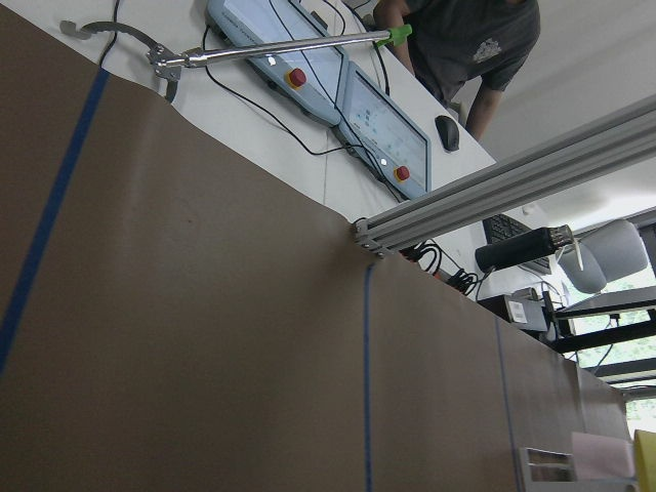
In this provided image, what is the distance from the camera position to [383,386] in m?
0.579

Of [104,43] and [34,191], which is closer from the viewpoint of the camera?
[34,191]

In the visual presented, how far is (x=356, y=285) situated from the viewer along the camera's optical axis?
0.605 m

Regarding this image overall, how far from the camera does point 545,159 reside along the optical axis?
0.516m

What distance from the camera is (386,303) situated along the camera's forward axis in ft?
2.083

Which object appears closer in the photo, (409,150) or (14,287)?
(14,287)

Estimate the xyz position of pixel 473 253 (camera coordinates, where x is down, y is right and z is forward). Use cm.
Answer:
(1.1, 32.3, 106.6)

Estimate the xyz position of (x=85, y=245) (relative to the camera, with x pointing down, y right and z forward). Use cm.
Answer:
(-0.3, -19.9, 39.1)

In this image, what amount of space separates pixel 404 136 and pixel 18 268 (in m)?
0.775

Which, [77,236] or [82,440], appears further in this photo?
[77,236]

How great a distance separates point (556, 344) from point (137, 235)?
916 millimetres

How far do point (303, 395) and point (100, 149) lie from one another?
0.307m

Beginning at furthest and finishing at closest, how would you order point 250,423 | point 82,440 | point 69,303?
1. point 250,423
2. point 69,303
3. point 82,440

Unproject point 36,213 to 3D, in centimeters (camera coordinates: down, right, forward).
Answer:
(-2.8, -22.9, 37.3)

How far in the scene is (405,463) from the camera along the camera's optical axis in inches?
22.04

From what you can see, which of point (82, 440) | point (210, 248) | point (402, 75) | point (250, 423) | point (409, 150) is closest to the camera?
point (82, 440)

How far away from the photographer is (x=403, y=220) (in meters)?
0.612

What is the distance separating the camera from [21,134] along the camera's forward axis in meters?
0.384

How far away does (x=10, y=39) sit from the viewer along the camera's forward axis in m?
0.403

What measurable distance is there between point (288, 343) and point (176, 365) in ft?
0.415

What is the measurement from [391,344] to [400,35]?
2.343 feet

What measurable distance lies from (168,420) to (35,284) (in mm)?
149

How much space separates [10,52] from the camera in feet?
1.311
